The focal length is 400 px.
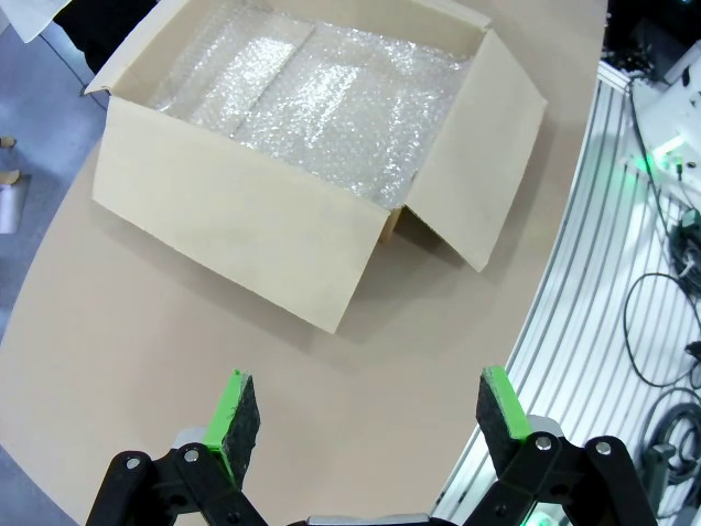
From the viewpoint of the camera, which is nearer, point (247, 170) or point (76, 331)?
point (247, 170)

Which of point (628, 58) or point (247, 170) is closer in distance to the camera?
point (247, 170)

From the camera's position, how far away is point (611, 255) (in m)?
0.56

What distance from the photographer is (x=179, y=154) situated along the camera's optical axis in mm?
376

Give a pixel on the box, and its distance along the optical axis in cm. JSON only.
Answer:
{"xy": [239, 218], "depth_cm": 37.3}

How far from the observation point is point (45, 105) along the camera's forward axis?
159.4 centimetres

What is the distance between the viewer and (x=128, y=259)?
425 mm

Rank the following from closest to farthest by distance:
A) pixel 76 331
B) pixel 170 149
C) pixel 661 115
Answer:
pixel 170 149 < pixel 76 331 < pixel 661 115

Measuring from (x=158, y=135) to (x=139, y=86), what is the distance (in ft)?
0.35

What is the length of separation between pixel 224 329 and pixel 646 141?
78.4cm

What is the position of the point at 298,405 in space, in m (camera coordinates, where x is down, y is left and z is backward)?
(0.145, 0.054, -0.388)

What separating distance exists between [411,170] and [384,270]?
0.12m

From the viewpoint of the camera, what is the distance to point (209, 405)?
389mm

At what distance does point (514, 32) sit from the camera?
49.4cm

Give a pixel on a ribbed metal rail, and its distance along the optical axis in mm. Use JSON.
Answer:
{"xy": [592, 275], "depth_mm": 558}

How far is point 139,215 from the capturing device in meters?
0.40

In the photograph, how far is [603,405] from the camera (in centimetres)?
50.8

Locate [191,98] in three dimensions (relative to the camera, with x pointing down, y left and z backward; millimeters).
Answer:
(-213, 206, -461)

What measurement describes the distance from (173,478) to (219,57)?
526mm
